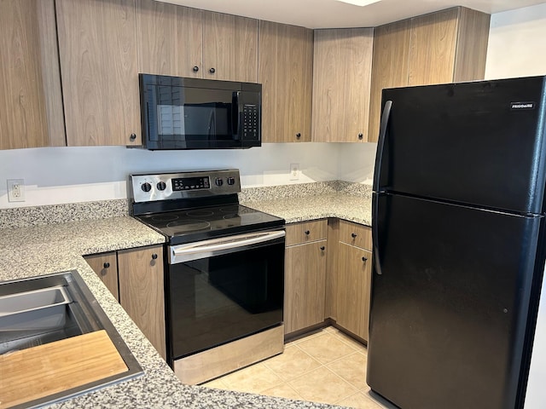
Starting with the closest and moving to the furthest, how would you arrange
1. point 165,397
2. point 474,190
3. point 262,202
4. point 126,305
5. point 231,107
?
1. point 165,397
2. point 474,190
3. point 126,305
4. point 231,107
5. point 262,202

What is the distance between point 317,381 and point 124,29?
2.20 m

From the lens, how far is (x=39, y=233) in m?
2.14

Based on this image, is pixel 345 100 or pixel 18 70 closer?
pixel 18 70

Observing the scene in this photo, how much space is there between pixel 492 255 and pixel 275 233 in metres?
1.18

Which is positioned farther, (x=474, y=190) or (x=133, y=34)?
(x=133, y=34)

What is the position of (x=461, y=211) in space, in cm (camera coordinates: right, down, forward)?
(78, 3, 173)

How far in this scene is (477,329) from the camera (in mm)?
1738

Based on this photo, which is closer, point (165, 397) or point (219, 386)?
point (165, 397)

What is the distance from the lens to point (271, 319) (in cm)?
261

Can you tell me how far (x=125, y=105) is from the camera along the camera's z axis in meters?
2.22

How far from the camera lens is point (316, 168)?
11.1ft

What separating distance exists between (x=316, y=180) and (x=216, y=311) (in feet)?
4.84

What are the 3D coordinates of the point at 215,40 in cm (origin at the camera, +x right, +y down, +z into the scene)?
(-34, -96, 245)

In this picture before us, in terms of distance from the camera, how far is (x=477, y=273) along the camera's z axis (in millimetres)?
1712

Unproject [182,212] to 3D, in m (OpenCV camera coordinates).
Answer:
(-0.56, 0.05, 2.62)

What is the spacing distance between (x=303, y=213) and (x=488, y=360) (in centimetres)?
134

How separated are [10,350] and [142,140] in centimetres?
129

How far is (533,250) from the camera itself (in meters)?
1.57

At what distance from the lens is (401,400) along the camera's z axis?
210cm

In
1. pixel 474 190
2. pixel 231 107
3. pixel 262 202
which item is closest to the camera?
pixel 474 190

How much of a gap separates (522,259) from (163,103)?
1.85m

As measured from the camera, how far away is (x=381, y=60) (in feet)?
8.97
